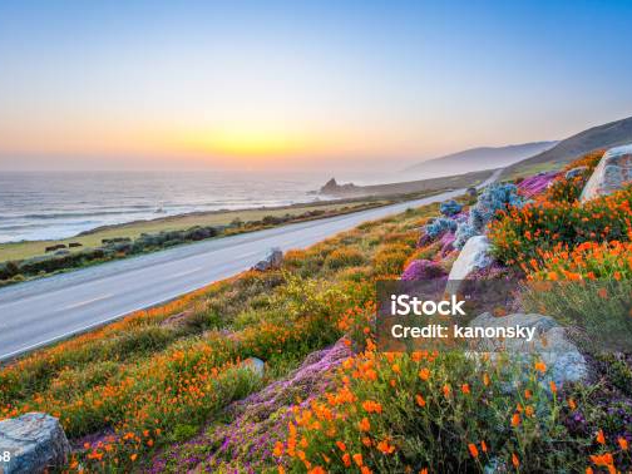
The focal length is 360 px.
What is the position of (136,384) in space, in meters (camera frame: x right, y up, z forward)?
(-3.51, -2.87, 6.95)

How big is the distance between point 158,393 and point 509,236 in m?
6.86

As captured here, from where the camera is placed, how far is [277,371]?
22.2 ft

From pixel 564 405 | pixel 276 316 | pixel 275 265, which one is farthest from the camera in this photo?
pixel 275 265

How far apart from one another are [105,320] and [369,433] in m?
14.0

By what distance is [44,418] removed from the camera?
5199 mm

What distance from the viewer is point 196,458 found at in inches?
177

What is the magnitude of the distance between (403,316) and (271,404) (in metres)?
2.23

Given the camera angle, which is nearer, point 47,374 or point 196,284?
point 47,374

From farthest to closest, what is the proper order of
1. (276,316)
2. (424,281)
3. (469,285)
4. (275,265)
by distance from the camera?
(275,265) > (276,316) > (424,281) > (469,285)

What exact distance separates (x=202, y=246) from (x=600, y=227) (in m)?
26.2

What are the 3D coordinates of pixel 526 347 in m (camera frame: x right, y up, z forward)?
(1.89, -1.00, 3.31)

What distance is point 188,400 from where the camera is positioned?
18.8ft

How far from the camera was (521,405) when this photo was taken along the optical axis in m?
2.45

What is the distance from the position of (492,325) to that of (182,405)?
470cm

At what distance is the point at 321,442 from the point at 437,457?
92cm

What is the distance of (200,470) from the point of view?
407cm

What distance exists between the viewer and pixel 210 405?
5653mm

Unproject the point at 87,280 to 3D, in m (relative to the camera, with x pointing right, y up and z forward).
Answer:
(-13.00, -2.47, 20.17)

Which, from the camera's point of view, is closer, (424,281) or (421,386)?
(421,386)

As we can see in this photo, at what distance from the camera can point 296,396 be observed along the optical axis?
453cm

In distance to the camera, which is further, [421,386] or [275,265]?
[275,265]

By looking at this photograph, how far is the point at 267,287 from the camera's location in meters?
14.0
